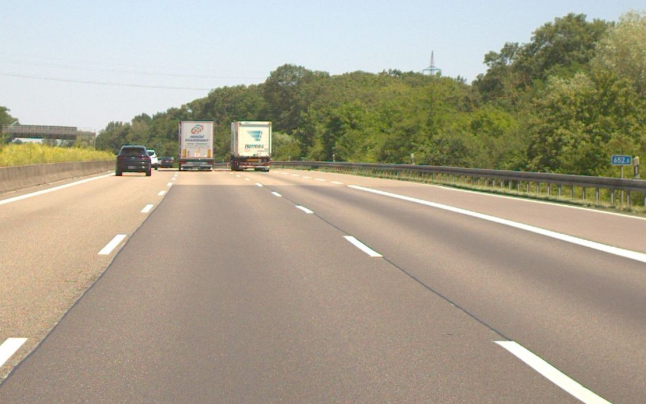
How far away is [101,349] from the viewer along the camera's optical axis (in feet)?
48.7

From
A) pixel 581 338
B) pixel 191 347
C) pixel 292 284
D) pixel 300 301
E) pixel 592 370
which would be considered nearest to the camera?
pixel 592 370

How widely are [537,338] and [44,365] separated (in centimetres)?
430

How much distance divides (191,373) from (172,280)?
8.95 metres

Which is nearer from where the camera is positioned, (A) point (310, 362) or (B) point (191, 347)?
(A) point (310, 362)

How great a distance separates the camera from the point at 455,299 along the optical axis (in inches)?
780

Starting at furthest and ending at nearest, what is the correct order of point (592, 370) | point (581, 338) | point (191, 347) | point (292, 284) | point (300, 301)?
point (292, 284) > point (300, 301) > point (581, 338) > point (191, 347) > point (592, 370)

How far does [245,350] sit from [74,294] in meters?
5.24

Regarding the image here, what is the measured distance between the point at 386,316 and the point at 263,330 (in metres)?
1.92

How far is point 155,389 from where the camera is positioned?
40.7 feet

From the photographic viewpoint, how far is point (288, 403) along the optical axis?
11.8 meters

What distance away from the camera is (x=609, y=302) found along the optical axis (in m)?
19.8

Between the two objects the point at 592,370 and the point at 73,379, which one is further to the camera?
the point at 592,370

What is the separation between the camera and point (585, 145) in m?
77.4

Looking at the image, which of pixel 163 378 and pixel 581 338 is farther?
pixel 581 338

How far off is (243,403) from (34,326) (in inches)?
200

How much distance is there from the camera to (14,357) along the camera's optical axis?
1400 cm

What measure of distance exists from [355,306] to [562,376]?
549 centimetres

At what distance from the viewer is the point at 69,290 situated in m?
20.5

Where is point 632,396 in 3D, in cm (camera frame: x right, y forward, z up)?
(191, 1240, -119)

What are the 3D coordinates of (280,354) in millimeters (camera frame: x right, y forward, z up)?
(-308, 14450, -1092)

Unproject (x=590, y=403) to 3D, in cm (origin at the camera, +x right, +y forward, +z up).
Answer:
(158, 1187, -118)

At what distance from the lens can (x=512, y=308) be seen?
18790mm
